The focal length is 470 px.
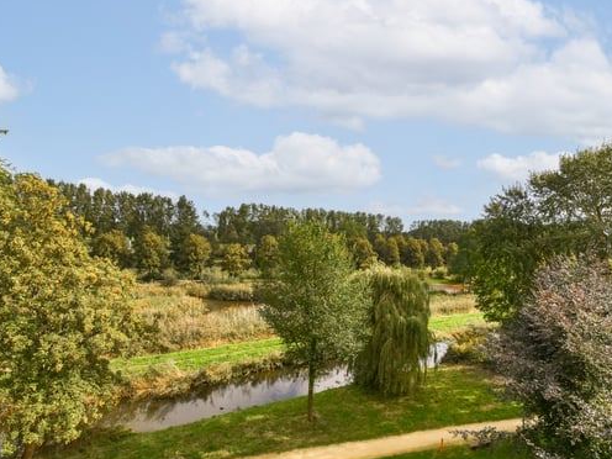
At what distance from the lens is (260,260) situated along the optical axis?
20246 mm

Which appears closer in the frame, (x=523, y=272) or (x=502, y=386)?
(x=502, y=386)

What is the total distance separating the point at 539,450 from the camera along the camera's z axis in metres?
8.92

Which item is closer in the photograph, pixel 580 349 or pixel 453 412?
pixel 580 349

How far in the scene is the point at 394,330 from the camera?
20.8m

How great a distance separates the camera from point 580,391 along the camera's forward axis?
9.22m

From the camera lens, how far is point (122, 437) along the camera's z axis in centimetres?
1970

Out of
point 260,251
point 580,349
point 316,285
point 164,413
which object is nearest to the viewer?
point 580,349

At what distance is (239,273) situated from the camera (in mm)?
61899

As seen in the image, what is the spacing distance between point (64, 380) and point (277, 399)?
11386 millimetres

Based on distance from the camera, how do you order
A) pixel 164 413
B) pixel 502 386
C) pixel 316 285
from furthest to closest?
pixel 164 413
pixel 316 285
pixel 502 386

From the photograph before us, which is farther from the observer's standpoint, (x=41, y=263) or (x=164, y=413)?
(x=164, y=413)

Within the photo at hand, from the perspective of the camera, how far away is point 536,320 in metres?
9.89

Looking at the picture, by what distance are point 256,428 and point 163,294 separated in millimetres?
32779

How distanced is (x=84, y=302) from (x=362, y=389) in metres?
12.9

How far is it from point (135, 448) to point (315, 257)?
982 cm

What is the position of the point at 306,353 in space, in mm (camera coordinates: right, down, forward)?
(73, 4848, 18338)

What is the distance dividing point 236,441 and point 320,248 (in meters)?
8.08

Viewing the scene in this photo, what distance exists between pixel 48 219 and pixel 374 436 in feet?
46.7

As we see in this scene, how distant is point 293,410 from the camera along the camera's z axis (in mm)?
21200

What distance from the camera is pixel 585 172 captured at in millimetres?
18687

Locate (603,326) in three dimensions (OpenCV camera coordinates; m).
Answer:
(6.33, 2.06, 9.29)

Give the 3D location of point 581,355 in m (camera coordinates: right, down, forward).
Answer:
(5.71, 2.63, 9.11)
